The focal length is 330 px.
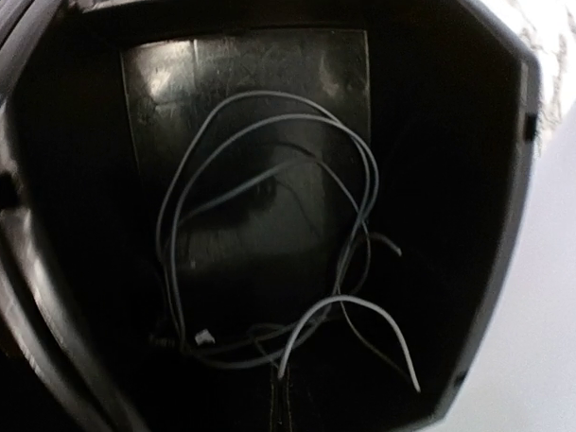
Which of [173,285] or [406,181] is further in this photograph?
[173,285]

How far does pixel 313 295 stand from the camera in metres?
0.16

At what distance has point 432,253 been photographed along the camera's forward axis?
0.10 metres

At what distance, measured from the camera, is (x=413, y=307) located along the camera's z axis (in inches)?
4.69

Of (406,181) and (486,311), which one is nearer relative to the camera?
(486,311)

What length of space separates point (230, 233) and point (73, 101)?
0.09m

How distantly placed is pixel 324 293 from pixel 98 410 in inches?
4.68

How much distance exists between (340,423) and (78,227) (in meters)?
0.12

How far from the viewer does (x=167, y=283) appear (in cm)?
13.7

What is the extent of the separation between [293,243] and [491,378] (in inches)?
6.81

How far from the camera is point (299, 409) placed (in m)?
0.07

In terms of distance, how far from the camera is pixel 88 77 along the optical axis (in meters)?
0.07

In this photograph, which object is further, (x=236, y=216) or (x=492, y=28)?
(x=236, y=216)

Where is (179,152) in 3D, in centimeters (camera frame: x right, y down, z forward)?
(-4.2, -2.4, 11.9)

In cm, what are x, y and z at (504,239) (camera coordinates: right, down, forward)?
(5.7, 0.6, 7.3)

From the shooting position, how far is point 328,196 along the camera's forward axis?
0.14 meters

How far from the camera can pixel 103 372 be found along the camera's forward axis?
6.1 centimetres
